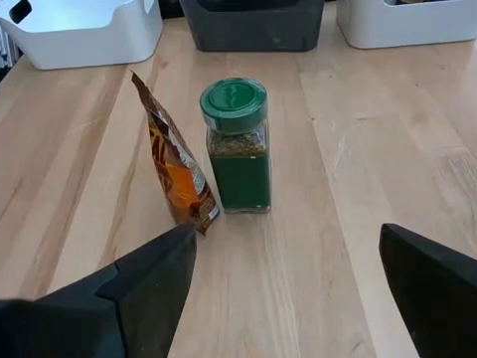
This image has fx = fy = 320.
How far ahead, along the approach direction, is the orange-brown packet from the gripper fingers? Approximately 10.4 cm.
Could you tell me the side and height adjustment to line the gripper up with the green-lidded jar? Left: 2.7 cm; up: 0.1 cm.
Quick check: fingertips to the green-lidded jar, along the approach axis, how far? Approximately 11.8 cm.
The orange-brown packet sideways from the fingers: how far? Left: 6.4 cm.
